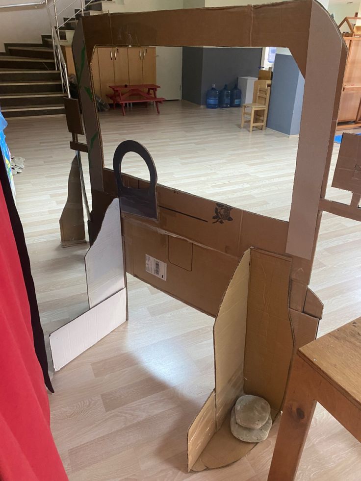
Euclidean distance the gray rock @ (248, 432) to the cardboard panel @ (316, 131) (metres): 1.19
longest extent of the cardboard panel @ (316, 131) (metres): 0.76
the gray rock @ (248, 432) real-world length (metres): 0.15
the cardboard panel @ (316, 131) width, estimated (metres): 0.10
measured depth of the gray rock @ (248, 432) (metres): 2.15
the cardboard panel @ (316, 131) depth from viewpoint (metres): 1.69
